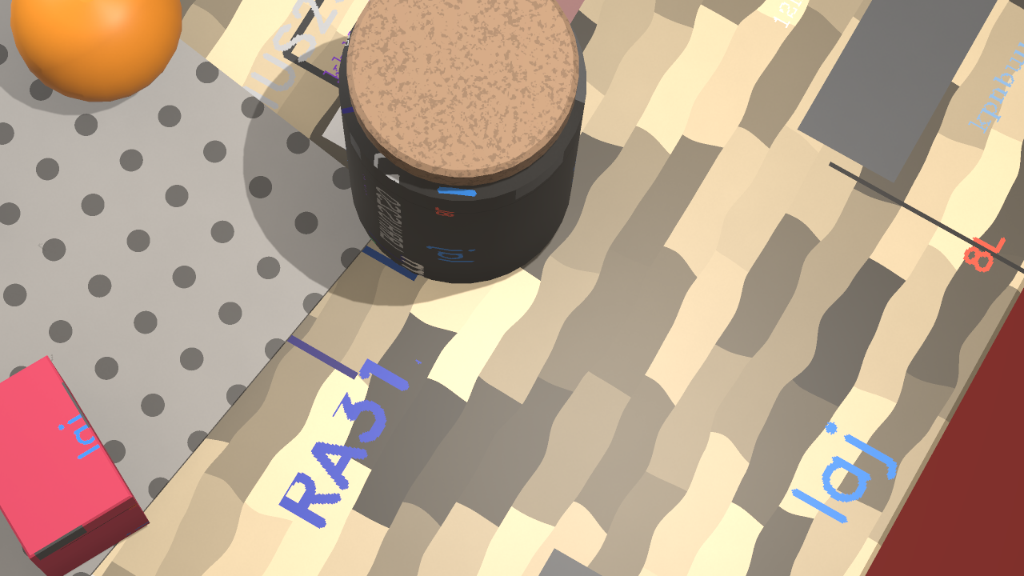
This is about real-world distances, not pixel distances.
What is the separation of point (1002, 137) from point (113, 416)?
37.6 centimetres

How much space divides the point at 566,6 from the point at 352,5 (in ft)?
0.288

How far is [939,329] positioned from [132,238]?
32.5 cm

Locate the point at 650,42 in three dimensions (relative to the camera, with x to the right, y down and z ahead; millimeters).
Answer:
(56, -100, 1143)

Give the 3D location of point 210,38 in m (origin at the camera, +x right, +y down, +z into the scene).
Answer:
(-0.123, -0.102, 1.140)

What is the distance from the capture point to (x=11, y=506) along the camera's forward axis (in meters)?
1.026

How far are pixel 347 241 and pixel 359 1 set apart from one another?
0.102m

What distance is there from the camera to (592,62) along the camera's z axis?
44.91 inches

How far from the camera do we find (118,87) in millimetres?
1092

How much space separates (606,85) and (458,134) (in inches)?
6.94

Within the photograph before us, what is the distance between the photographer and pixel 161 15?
108.7cm

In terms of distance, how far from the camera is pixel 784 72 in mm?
1142

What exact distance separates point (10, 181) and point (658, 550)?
0.298 meters

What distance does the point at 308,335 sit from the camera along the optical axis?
1111 mm

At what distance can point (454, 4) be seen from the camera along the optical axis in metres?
0.986

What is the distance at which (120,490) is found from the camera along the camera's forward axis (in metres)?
1.028

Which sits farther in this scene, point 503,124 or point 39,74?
point 39,74

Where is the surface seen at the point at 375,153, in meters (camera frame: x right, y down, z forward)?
(-0.048, -0.048, 0.990)

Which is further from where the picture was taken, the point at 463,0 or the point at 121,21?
the point at 121,21

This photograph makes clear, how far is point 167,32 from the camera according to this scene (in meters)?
1.092
